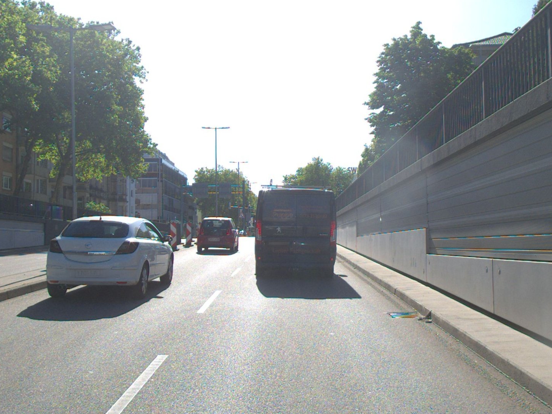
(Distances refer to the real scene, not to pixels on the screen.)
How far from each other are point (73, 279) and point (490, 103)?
6993 millimetres

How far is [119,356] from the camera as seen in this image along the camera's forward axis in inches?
263

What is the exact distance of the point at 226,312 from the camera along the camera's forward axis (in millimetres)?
9760

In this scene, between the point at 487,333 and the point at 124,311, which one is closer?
the point at 487,333

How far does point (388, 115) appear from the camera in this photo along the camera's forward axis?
1921 inches

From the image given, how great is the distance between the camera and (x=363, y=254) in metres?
22.7

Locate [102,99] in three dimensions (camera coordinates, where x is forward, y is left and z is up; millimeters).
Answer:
(50017, 13803, 8151)

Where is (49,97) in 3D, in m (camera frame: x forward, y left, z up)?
(41.06, 14.76, 6.81)

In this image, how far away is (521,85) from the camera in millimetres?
8148

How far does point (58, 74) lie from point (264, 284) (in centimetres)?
3287

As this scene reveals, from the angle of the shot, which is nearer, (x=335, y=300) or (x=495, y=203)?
(x=495, y=203)

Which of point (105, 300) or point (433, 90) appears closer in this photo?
point (105, 300)

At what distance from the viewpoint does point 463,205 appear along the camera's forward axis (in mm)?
10085

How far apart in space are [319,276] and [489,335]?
8.95 metres

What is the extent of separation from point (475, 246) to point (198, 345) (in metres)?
4.65

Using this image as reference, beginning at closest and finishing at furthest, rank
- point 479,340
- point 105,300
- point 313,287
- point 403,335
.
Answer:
point 479,340 < point 403,335 < point 105,300 < point 313,287

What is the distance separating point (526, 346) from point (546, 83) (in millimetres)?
2673

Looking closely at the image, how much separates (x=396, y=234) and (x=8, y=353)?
35.5 feet

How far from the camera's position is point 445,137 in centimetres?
1187

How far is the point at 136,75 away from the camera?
2455 inches

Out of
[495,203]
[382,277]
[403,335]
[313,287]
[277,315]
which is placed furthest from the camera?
[382,277]

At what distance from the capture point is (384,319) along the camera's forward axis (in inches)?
360

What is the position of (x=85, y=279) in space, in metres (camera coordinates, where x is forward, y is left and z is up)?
(10.11, 3.06, -1.12)
